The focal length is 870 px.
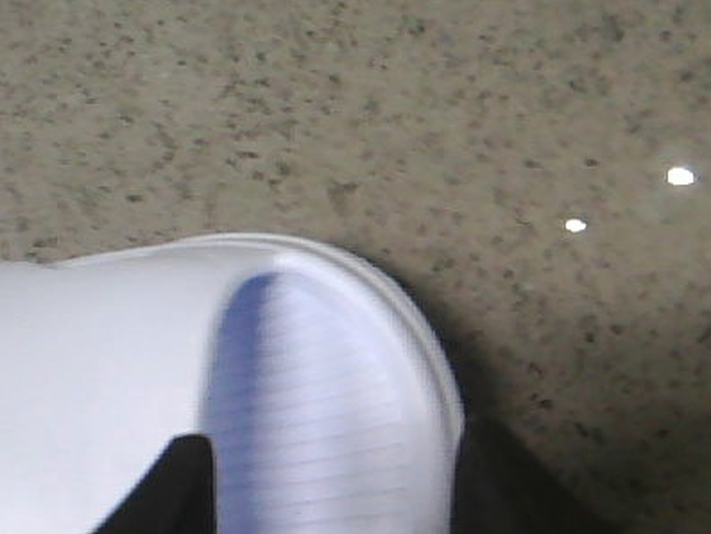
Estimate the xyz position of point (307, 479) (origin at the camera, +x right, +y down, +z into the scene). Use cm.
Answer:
(-1.0, 4.3, 18.0)

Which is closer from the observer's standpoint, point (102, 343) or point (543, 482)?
point (543, 482)

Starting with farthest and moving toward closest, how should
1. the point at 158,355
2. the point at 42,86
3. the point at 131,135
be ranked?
the point at 42,86 > the point at 131,135 > the point at 158,355

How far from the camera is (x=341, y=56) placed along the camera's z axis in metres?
0.241

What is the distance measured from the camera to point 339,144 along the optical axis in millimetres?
230

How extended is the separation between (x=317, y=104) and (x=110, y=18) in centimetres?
8.8

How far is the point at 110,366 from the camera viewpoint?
0.582 feet

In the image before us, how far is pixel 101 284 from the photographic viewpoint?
0.192m

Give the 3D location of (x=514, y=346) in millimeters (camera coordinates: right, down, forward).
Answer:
(35, 18, 195)

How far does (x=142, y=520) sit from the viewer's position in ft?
0.293

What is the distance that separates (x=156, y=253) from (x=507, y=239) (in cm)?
8.1

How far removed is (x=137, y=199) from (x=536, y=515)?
18.4 centimetres

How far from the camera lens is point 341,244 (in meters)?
0.219

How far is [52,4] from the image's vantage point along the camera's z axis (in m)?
0.292

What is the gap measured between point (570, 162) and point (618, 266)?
0.093ft

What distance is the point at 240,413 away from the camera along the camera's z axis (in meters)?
0.184

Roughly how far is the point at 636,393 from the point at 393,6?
0.123 meters

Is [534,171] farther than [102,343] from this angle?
Yes

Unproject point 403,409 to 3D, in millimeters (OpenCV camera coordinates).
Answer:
(10, 28, 173)

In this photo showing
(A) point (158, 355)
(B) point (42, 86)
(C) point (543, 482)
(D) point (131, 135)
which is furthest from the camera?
(B) point (42, 86)

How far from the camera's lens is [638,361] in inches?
7.25

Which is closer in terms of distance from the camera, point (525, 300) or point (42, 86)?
point (525, 300)

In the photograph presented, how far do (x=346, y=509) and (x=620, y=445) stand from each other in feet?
0.186
